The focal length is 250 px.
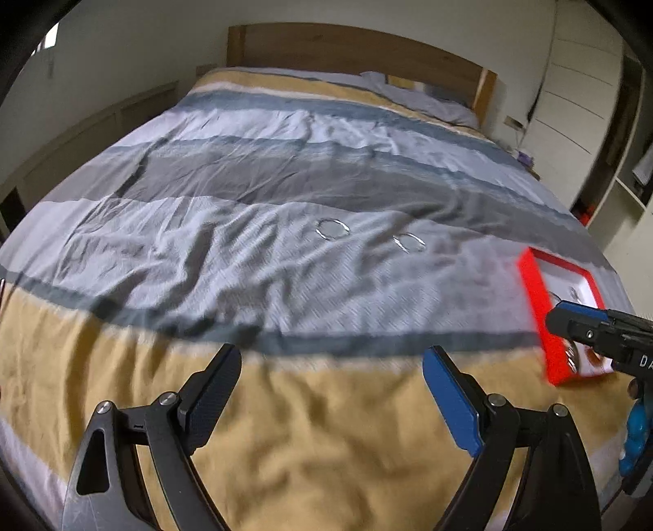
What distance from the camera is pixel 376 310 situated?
0.225m

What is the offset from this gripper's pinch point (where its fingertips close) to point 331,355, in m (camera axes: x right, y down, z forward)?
(0.000, 0.026, 0.060)

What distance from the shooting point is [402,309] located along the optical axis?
22.8cm

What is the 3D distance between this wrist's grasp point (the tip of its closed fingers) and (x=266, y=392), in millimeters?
73

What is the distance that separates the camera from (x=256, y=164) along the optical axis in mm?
380

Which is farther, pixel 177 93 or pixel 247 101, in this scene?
pixel 177 93

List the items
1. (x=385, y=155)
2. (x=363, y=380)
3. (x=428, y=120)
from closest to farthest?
(x=363, y=380) < (x=385, y=155) < (x=428, y=120)

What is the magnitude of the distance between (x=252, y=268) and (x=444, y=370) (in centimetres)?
19.4

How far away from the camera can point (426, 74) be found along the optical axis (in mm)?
1159

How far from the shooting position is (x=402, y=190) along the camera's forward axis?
15.17 inches

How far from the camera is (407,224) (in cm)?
32.2

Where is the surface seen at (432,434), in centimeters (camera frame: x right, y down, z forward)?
(7.6, 11.8, 15.2)

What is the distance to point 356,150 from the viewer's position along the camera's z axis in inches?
18.93

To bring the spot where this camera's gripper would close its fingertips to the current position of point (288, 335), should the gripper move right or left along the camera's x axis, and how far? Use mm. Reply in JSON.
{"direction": "left", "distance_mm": 34}

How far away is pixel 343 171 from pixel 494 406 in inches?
15.86

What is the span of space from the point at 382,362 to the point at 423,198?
294 mm

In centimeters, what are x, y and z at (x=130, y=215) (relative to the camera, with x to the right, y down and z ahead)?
(-28.2, -8.8, 26.1)

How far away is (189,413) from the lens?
6.2 cm

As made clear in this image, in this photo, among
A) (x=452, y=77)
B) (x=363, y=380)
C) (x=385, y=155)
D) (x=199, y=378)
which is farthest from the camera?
(x=452, y=77)

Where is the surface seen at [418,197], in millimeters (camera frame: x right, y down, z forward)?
(143, -131, 380)

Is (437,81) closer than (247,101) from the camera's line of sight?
No

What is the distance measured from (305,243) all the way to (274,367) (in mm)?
138

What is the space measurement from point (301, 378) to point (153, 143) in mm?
618

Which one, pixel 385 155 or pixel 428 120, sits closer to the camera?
pixel 385 155

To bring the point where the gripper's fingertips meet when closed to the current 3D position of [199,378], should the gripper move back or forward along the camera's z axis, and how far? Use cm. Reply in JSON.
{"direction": "back", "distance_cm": 5.0}

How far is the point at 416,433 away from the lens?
0.504 ft

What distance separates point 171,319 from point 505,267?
1.360 feet
